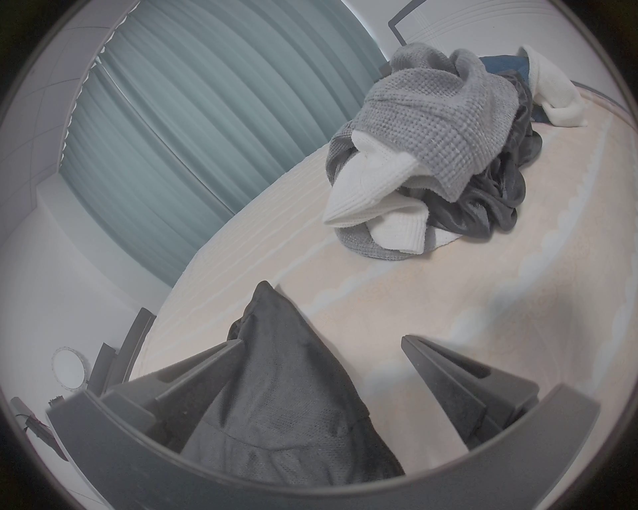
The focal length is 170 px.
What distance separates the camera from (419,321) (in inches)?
3.70

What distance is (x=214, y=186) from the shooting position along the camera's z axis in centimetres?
124.1

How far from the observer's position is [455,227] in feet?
0.326

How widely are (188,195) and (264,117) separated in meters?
0.908

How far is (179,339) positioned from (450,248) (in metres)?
0.515

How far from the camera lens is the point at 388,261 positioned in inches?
5.46

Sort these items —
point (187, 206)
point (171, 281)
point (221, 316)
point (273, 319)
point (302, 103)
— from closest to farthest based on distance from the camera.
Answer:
point (273, 319) < point (221, 316) < point (302, 103) < point (187, 206) < point (171, 281)

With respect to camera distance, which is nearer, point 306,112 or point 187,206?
point 306,112

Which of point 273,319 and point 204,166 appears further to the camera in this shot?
point 204,166

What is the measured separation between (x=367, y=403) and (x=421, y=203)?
131 millimetres

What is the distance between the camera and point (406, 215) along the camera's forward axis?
0.355 feet

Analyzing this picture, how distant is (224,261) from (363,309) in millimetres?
451

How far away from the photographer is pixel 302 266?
0.682ft

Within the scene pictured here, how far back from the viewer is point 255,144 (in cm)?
110.2

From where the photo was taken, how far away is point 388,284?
0.125 m

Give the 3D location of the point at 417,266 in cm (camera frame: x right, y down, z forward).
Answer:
(7.4, 0.8, 11.9)

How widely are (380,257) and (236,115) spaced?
1442 mm

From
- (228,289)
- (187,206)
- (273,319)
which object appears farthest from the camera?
(187,206)

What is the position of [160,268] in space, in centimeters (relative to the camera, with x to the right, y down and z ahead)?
(-197.8, 16.9, 168.4)

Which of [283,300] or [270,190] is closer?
[283,300]

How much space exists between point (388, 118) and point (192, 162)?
1604 millimetres

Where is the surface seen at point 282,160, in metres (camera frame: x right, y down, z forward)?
(-0.278, -0.723, 1.205)

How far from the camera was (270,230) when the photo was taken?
37.3 centimetres
